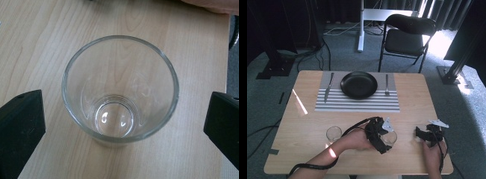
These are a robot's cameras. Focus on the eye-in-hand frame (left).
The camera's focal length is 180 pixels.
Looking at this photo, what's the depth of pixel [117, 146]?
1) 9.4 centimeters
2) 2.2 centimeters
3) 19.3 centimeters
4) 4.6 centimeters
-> 3
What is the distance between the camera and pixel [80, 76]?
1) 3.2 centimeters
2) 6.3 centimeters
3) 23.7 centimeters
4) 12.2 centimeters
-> 4
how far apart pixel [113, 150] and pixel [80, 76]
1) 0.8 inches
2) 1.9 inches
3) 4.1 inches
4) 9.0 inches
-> 3
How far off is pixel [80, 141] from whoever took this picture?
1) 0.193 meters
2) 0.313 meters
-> 1
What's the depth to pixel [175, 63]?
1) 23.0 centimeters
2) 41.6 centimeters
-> 1
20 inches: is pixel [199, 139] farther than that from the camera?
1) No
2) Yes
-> 1
